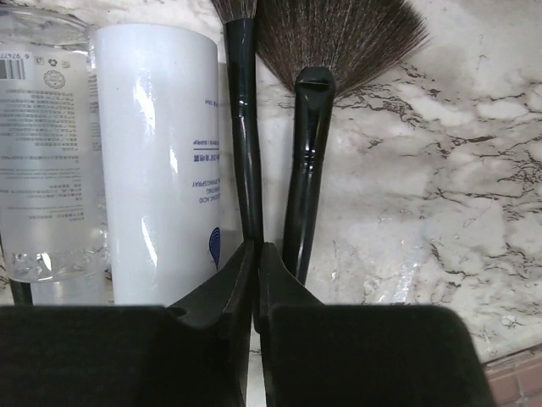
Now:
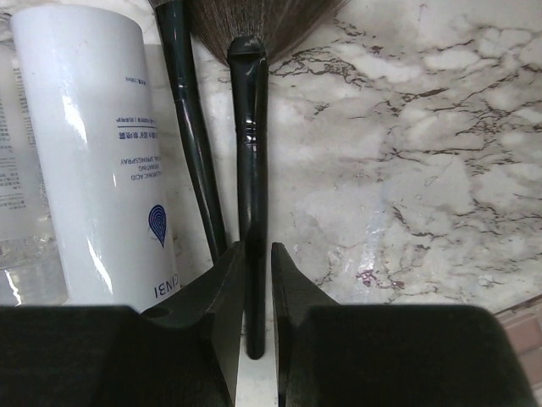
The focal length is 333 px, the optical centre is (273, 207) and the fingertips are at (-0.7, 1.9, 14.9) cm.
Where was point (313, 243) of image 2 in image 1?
[351, 272]
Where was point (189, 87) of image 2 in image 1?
[249, 109]
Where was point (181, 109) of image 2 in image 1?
[238, 129]
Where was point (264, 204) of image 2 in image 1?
[312, 232]
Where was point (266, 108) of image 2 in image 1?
[326, 138]
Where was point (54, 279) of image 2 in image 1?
[95, 292]
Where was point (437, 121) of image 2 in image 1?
[482, 167]
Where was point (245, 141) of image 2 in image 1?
[302, 168]
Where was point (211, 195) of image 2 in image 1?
[257, 217]
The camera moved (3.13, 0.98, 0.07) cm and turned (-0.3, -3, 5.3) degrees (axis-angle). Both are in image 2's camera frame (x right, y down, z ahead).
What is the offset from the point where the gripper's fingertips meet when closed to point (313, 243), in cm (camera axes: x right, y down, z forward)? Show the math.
Match in image 1: (351, 272)
Lens distortion: small
Corrected for the turn = (351, 272) rotated by (0.3, 3, -5.3) degrees = (375, 263)
Disparity in x = 375 − 313 = 62 px
Pixels from centre = 375 − 273 = 102 px
Depth = (focal length × move right − pixels from centre × move ahead) / disparity = (333 × 3.13 − 102 × 0.07) / 62 = (1042.29 − 7.14) / 62 = 1035.15 / 62 = 16.7 cm
Right of the camera = (x − centre x) × depth / focal length = (313 − 273) × 16.7 / 333 = 2.0 cm
Down from the camera = (y − centre y) × depth / focal length = (243 − 207) × 16.7 / 333 = 1.8 cm
From the fingertips = (right, down, depth) − fingertips = (2.0, 1.8, 16.7) − (-0.7, 1.9, 14.9) = (2.7, -0.1, 1.8) cm
Would closing now pinch that exact spot? maybe
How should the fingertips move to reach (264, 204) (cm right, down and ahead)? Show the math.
Match in image 1: (312, 232)
Lens distortion: small
Corrected for the turn = (312, 232) rotated by (0.3, 3, -5.3) degrees = (332, 226)
Disparity in x = 332 − 264 = 68 px
Pixels from centre = 332 − 273 = 59 px
Depth = (focal length × move right − pixels from centre × move ahead) / disparity = (333 × 3.13 − 59 × 0.07) / 68 = (1042.29 − 4.13) / 68 = 1038.16 / 68 = 15.3 cm
Right of the camera = (x − centre x) × depth / focal length = (264 − 273) × 15.3 / 333 = -0.4 cm
Down from the camera = (y − centre y) × depth / focal length = (204 − 207) × 15.3 / 333 = -0.1 cm
From the fingertips = (right, down, depth) − fingertips = (-0.4, -0.1, 15.3) − (-0.7, 1.9, 14.9) = (0.3, -2.0, 0.4) cm
Would closing now pinch that exact spot? no
